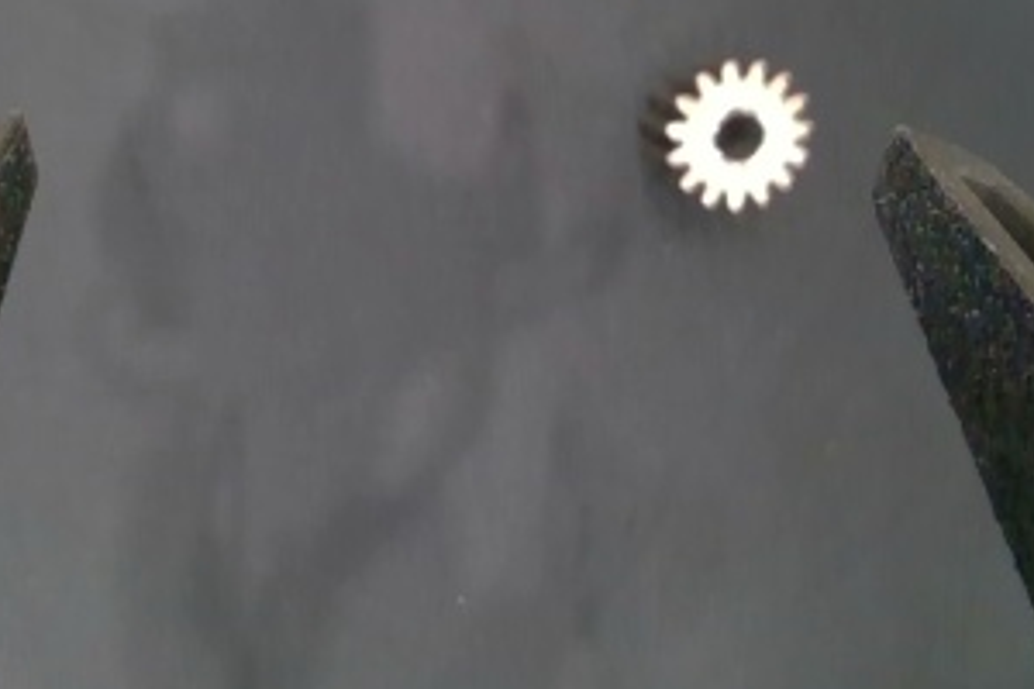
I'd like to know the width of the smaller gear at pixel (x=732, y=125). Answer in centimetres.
4 centimetres
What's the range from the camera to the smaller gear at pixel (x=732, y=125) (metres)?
0.32 metres
